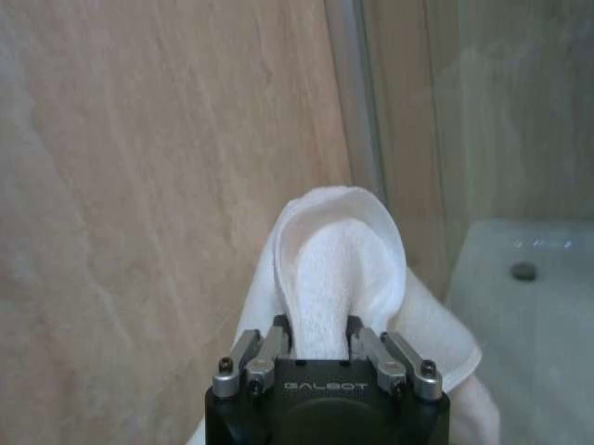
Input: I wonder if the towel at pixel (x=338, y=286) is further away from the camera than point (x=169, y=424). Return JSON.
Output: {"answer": false}
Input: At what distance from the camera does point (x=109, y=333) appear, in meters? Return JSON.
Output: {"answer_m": 0.188}
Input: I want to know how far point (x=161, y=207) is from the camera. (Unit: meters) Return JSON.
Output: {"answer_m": 0.206}
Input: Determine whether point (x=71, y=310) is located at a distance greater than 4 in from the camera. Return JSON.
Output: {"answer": true}
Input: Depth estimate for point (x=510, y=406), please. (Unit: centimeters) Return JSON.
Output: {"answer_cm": 43.8}
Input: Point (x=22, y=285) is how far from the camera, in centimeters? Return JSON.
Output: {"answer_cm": 16.0}
